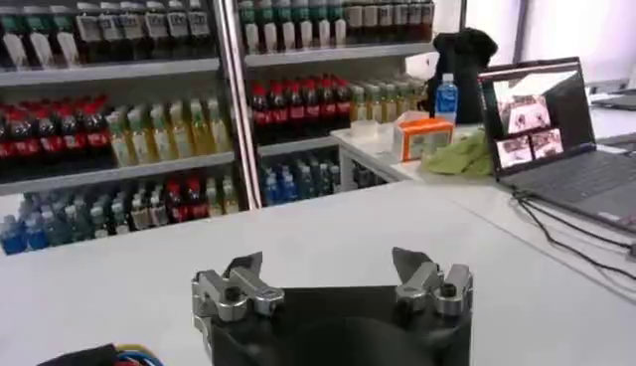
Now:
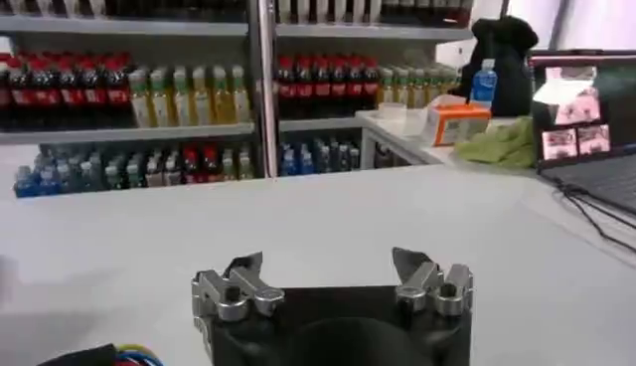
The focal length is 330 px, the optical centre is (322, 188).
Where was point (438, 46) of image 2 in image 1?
[407, 59]
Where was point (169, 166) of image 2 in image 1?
[154, 201]
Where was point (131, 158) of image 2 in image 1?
[116, 197]
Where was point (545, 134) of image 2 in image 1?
[500, 143]
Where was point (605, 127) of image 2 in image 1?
[555, 131]
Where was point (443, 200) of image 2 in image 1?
[407, 218]
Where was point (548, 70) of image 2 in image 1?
[495, 84]
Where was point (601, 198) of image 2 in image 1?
[552, 201]
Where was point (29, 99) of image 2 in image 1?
[9, 151]
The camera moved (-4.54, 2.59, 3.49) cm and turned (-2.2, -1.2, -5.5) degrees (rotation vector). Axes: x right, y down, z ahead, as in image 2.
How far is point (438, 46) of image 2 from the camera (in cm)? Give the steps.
Match in image 1: (407, 59)
Lens distortion: small
With the camera's turn undone = (407, 59) rotated by (2.2, 1.2, 5.5) degrees = (429, 53)
Shift in x = 429 − 438 = -9 px, too small to triangulate
Depth ≈ 174.2 cm
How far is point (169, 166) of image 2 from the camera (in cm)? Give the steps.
Match in image 1: (154, 201)
Lens distortion: small
With the camera's turn undone = (154, 201) rotated by (2.2, 1.2, 5.5) degrees = (163, 173)
Shift in y = 173 − 166 = 7 px, too small to triangulate
Depth ≈ 129.2 cm
